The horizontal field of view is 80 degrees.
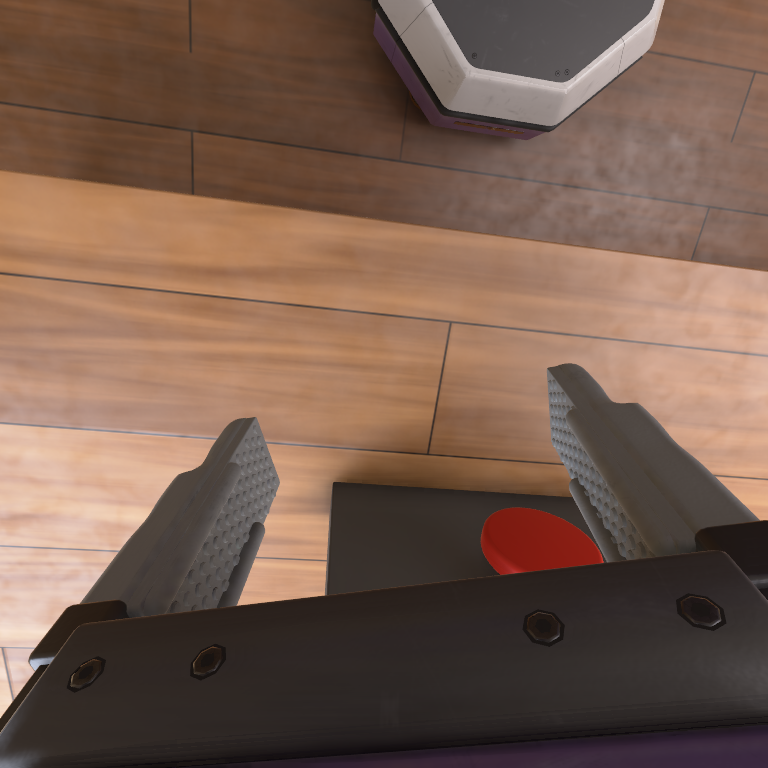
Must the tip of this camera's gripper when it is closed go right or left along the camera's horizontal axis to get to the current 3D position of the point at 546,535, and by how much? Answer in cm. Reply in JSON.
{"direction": "right", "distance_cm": 11.2}

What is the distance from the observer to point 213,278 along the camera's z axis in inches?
15.40

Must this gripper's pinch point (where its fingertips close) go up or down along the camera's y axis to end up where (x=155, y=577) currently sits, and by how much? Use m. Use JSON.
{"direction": "down", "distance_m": 0.024}

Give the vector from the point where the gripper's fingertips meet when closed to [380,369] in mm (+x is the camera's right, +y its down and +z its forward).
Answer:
(-10, -29, 278)

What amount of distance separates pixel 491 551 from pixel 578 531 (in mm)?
78

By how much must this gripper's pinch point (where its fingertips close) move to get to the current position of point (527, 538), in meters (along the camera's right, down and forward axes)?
(0.096, 0.096, 0.173)

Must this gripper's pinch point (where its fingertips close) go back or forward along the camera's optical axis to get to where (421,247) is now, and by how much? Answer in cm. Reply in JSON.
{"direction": "forward", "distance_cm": 24.3}

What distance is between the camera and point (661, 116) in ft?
3.331

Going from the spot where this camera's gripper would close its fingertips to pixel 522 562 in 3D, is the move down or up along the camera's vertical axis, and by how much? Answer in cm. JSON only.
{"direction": "down", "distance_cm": 10.3}

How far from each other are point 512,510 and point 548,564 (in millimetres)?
59

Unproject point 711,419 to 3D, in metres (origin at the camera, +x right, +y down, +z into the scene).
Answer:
(0.345, 0.037, 0.478)

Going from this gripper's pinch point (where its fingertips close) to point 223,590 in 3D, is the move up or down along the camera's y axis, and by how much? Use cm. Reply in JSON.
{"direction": "down", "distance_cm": 3.7}

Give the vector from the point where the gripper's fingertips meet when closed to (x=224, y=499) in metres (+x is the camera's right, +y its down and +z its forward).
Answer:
(-0.048, 0.015, -0.036)

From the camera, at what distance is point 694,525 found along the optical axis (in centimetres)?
7.5

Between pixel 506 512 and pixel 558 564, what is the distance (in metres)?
0.058

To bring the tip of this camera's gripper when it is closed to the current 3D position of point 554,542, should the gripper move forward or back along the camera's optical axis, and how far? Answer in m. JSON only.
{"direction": "forward", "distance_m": 0.173}

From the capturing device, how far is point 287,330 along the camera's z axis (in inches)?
16.20

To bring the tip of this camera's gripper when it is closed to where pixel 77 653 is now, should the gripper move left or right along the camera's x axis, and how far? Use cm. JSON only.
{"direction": "left", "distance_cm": 5.1}

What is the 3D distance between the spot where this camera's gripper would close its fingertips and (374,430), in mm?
302

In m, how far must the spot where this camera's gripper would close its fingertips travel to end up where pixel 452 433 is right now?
0.316
